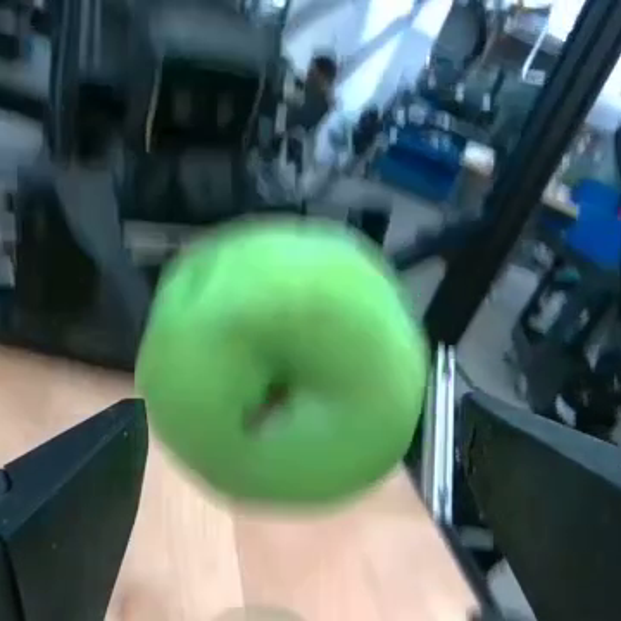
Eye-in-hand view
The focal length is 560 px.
[request] How far to the side of the end effector does the apple at pixel (282, 371) lie, in millimetres? Just the number. Positive means right.
[reply] -3
[request] Guess how far the apple at pixel (282, 371) is from the lens. Use millimetres. Just the number.
[reply] 125
